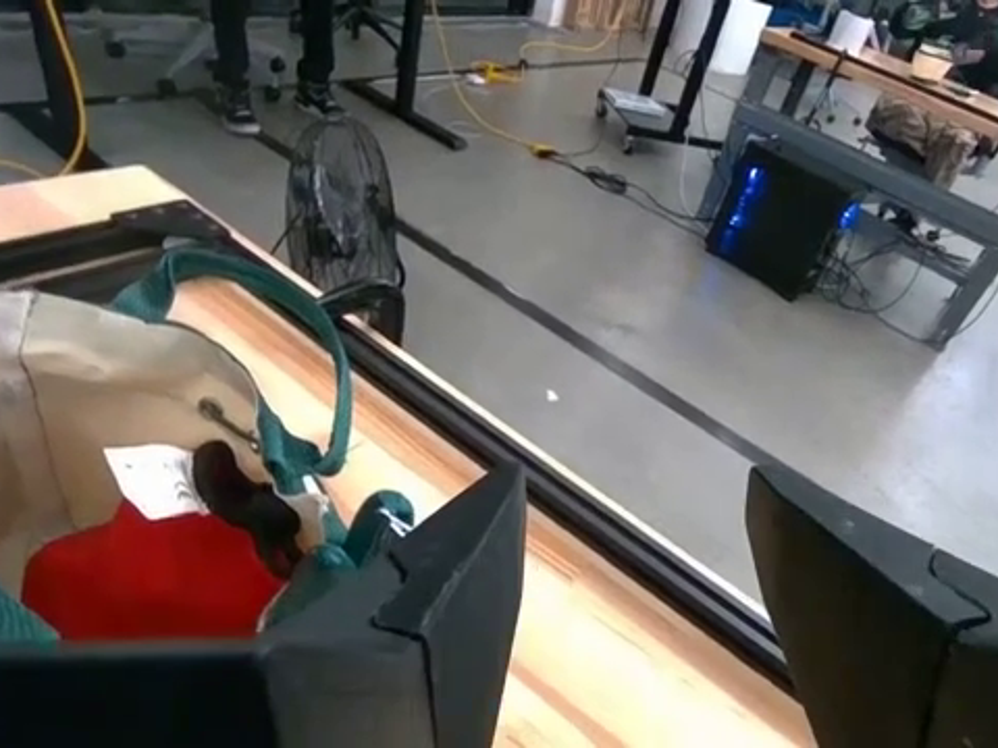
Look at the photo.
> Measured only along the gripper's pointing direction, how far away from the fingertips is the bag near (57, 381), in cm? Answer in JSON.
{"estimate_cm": 15.8}
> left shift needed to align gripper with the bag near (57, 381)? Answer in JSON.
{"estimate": true}
